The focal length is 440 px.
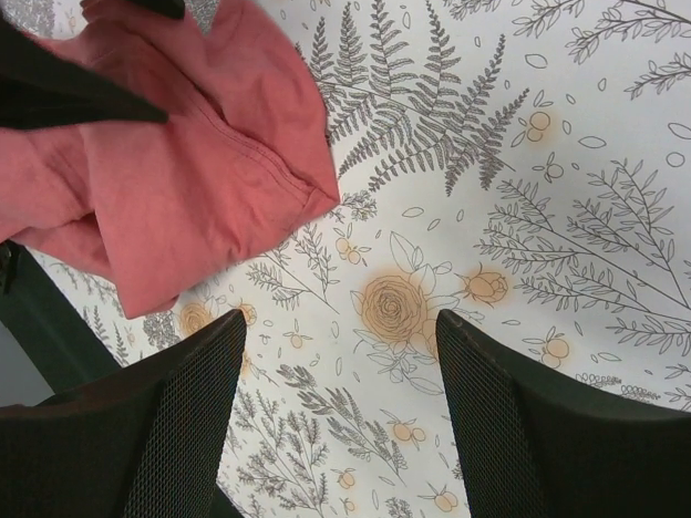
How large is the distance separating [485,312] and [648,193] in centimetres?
9.0

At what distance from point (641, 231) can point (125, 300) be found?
296 millimetres

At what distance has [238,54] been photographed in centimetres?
25.5

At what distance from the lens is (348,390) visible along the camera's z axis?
0.918 feet

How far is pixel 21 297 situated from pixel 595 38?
58.0 centimetres

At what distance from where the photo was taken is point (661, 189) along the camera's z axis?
0.598ft

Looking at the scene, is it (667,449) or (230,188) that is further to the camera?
(230,188)

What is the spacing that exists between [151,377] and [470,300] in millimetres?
179

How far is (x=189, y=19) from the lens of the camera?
25.0 cm

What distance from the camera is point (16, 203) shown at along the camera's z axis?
310 mm

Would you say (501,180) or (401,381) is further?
(401,381)

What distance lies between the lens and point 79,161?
0.309 meters

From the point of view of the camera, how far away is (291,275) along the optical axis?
28.8cm

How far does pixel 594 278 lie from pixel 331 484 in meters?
0.217

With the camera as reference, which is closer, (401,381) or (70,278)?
(401,381)

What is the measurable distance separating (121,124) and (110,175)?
1.26 inches

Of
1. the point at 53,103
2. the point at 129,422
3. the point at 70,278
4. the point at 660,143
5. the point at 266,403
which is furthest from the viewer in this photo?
the point at 70,278

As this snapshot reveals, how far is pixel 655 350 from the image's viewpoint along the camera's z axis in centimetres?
19.2

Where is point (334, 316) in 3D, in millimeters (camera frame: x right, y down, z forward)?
(-7, 36, 276)

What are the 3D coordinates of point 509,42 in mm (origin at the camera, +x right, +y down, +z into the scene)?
(77, -101, 202)

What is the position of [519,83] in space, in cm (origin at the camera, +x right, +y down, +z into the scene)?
(8.2, -8.2, 20.3)

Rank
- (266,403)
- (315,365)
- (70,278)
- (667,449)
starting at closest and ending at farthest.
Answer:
(667,449) < (315,365) < (266,403) < (70,278)

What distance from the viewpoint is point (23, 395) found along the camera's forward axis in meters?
0.525
